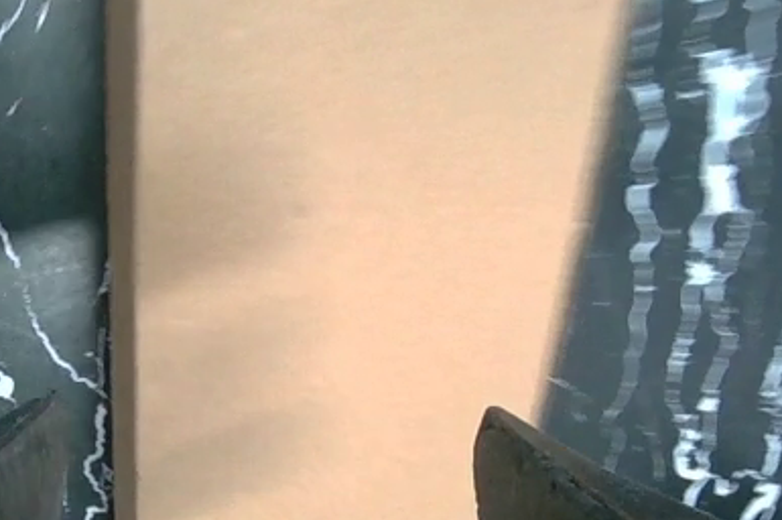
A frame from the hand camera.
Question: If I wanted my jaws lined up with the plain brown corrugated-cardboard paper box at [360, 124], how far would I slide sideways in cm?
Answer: Laterally, the plain brown corrugated-cardboard paper box at [360, 124] lies away from the gripper tips by 2.1 centimeters right.

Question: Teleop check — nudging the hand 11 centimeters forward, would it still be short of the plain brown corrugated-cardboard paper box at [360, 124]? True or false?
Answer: False.

